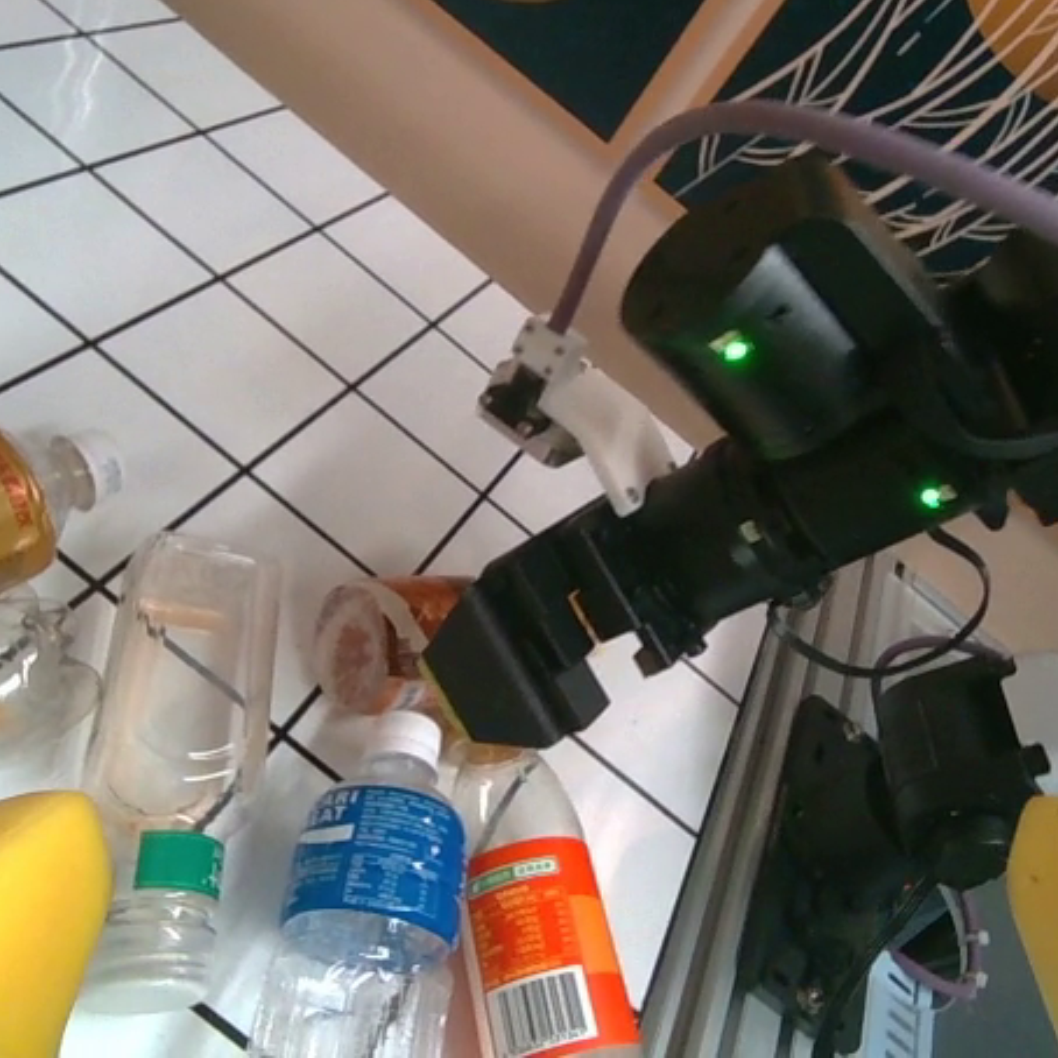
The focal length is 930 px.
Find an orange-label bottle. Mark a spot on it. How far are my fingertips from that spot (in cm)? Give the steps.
Where the fingertips would meet: pixel (559, 839), depth ≈ 9.4 cm
Orange-label bottle: pixel (537, 917), depth ≈ 34.0 cm
Ahead = object depth - fingertip depth = 34.0 - 9.4 = 24.6 cm
Right of the fingertips ≈ -0.5 cm
Down from the fingertips ≈ 11.9 cm
Straight-line distance = √(ahead² + right² + down²) = √(24.6² + (-0.5)² + 11.9²) = 27.3 cm
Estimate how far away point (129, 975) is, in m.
0.273
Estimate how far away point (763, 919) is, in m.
0.450
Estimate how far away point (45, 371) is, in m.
0.436
